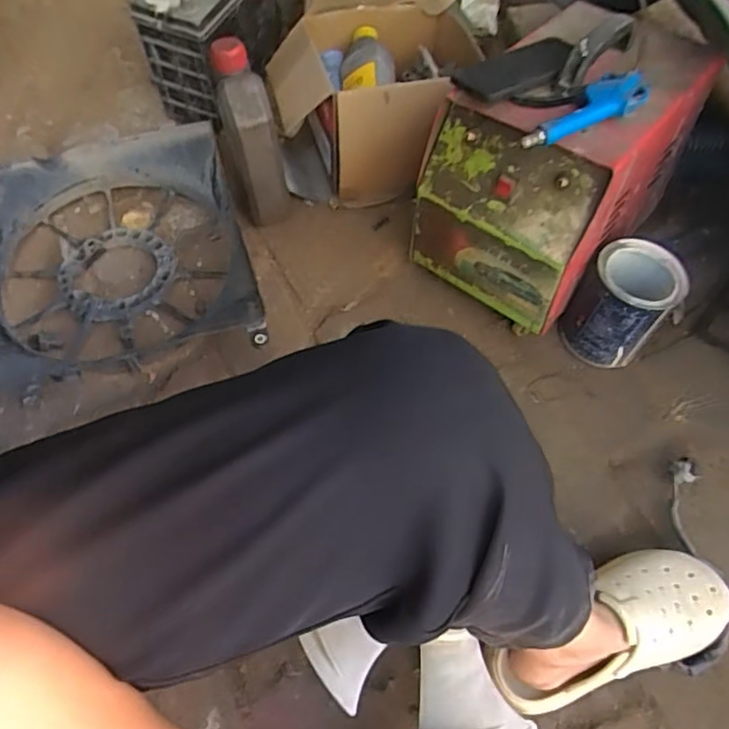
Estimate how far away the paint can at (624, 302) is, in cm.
77.4
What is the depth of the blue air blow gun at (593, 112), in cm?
63.8
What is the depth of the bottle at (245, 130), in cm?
84.5
